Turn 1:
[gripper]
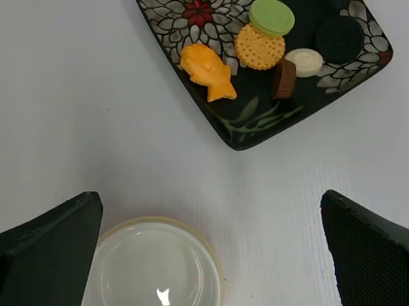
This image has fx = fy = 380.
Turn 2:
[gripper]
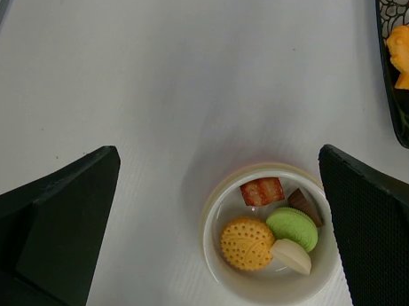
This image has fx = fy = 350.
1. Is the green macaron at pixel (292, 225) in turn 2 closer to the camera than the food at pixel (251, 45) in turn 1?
yes
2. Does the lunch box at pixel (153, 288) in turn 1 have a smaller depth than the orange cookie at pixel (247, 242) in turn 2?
no
